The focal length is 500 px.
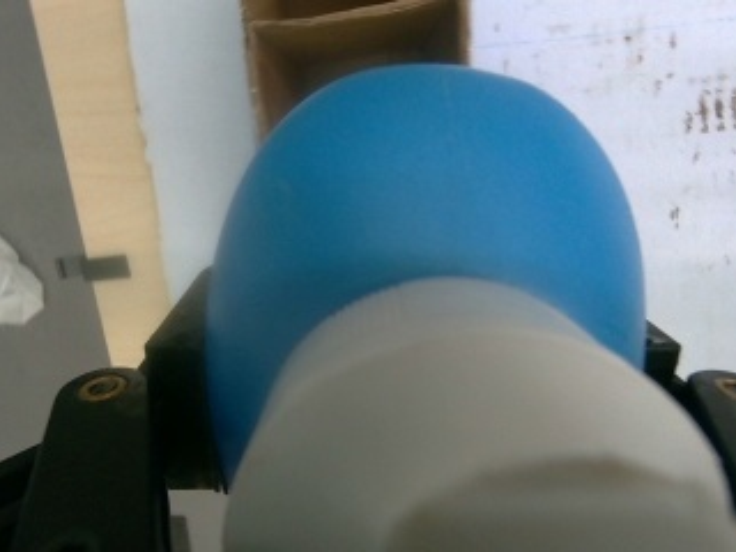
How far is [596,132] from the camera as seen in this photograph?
15.31 inches

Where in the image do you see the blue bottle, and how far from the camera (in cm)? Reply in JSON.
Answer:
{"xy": [426, 217], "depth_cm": 8.3}

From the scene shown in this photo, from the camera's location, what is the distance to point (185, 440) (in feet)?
0.308

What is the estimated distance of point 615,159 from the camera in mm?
394

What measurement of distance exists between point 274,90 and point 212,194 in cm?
17.1

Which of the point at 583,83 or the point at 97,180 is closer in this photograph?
the point at 583,83

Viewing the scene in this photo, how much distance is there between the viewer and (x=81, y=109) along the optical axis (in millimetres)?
404

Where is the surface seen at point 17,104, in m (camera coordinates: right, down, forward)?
(-0.772, -0.378, 1.047)

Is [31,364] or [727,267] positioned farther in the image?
[31,364]

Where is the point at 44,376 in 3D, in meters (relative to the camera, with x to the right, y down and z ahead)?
(-0.817, 0.253, 1.209)

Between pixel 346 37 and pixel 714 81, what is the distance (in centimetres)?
28.8

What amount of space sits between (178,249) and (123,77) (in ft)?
0.482

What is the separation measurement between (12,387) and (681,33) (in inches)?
58.57

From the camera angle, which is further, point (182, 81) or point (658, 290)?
point (658, 290)

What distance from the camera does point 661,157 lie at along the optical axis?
0.393 meters

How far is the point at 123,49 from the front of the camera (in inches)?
15.26

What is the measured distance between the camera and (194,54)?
0.383 meters

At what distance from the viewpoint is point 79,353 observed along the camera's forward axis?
1.192 meters
